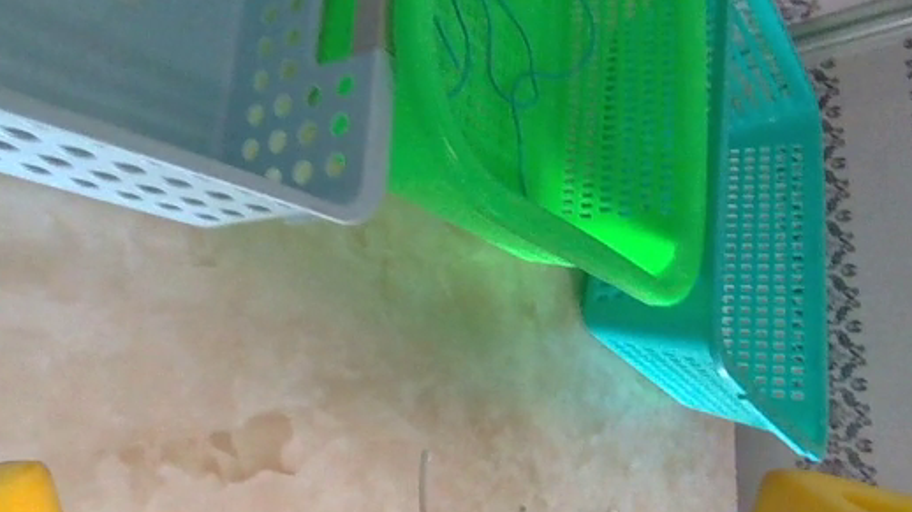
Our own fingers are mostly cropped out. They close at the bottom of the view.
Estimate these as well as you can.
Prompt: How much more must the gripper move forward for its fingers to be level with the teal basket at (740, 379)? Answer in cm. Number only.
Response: 26.5

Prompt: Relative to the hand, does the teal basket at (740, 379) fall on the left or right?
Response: right

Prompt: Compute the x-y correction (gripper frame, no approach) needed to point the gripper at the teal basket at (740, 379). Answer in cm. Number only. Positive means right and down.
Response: 20.0, 17.7

